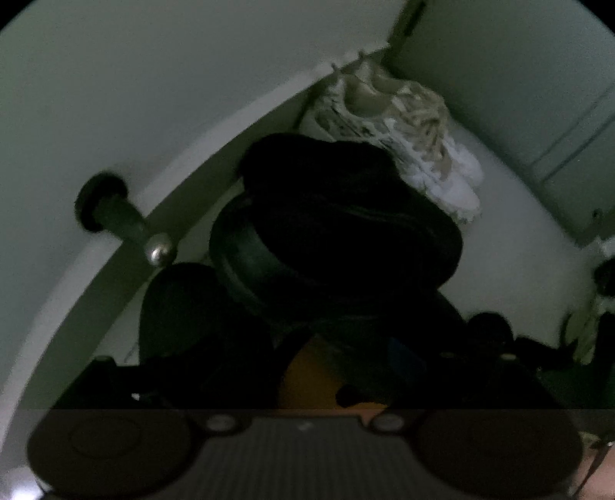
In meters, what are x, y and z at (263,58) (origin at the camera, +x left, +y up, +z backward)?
(0.041, 0.210, -0.221)

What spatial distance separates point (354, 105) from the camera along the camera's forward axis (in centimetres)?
31.8

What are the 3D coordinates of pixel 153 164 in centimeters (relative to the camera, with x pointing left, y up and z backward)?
(12.0, 8.5, -19.1)

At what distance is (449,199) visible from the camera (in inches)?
13.17

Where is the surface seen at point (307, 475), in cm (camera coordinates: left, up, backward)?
(0.0, -3.8, -4.3)

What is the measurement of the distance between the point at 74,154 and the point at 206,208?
0.557 ft

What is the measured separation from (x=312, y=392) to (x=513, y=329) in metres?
0.313

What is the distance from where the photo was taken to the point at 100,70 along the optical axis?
9.6 cm

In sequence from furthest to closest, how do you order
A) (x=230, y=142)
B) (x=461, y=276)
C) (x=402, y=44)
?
(x=402, y=44), (x=461, y=276), (x=230, y=142)

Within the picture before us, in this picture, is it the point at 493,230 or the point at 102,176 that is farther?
the point at 493,230

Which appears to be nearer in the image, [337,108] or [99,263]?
[99,263]

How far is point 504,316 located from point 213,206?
0.413 meters

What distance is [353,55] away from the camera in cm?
37.4

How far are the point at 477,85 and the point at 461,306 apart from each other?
20.67 inches

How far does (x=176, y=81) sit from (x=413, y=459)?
237 millimetres

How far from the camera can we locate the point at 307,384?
0.250 m

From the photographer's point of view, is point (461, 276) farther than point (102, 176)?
Yes

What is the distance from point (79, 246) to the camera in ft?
0.515

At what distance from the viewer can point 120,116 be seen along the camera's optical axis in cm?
13.2

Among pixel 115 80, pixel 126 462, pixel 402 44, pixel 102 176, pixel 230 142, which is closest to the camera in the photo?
pixel 126 462

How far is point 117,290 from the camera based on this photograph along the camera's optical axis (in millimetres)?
210

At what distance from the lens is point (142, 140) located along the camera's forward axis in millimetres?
164

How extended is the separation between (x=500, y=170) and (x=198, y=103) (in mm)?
624
